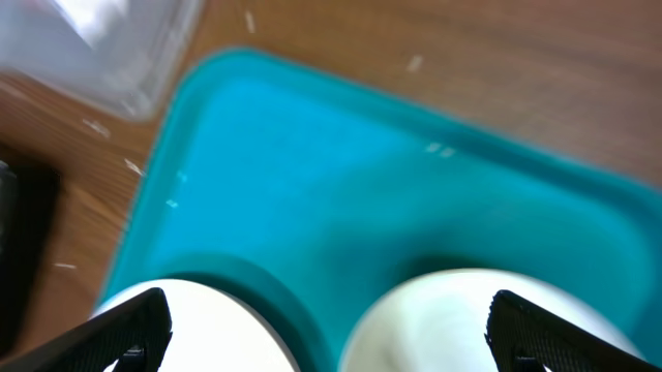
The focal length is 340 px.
* **lens-to-surface at (524, 99) distance (inches):** 7.4
* **the surface at (247, 155) depth (from camera) (inches):** 9.4
* **measured depth of the surface at (96, 68) (inches):** 11.6
* **which nearer the surface at (42, 237) vs the surface at (234, 76):** surface at (234, 76)
* **the surface at (620, 210) observed depth (inches):** 6.4
* **the surface at (491, 147) depth value (inches):** 7.6
